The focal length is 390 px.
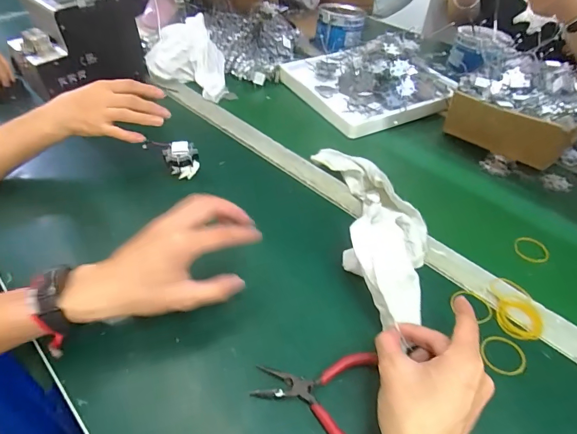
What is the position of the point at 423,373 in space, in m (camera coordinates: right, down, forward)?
(0.100, 0.116, 0.290)

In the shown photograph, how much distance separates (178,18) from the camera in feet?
2.491

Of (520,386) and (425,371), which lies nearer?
(425,371)

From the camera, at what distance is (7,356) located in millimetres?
717

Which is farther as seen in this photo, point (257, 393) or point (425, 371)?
point (257, 393)

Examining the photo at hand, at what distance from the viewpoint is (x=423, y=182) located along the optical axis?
0.594 meters

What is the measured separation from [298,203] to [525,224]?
12.21 inches

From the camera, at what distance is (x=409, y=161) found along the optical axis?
0.617 m

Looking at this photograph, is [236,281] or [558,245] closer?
[236,281]

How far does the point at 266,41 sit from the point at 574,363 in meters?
0.739

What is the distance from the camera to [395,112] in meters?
0.662

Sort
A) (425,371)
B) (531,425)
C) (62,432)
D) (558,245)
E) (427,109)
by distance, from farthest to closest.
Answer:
1. (62,432)
2. (427,109)
3. (558,245)
4. (531,425)
5. (425,371)

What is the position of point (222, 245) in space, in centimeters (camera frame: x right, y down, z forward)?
(-6.0, 2.6, 35.6)

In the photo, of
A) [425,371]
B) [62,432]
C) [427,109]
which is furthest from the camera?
[62,432]

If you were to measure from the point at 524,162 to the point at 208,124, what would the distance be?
49.9 cm

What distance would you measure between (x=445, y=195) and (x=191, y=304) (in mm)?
410

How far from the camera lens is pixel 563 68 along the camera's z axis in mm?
663

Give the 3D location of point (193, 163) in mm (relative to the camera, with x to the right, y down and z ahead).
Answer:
(-128, -72, 525)

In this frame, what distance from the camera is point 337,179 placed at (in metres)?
0.552

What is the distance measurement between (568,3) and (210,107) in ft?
2.282

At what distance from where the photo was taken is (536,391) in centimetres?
34.8

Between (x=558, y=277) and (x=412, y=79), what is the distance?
1.325 feet

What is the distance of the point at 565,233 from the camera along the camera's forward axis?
1.703 ft
